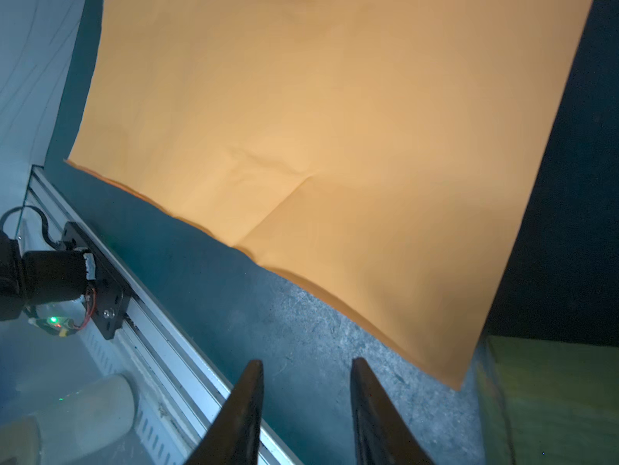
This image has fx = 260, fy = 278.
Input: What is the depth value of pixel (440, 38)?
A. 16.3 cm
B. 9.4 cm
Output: A
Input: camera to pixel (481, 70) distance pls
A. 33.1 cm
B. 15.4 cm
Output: B
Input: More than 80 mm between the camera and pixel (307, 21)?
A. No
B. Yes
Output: B
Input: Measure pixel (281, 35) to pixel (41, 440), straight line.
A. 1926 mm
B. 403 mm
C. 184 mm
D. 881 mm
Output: B
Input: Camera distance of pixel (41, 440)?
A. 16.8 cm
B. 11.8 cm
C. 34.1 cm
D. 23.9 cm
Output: D
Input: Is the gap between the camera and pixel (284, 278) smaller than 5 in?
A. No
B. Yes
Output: A
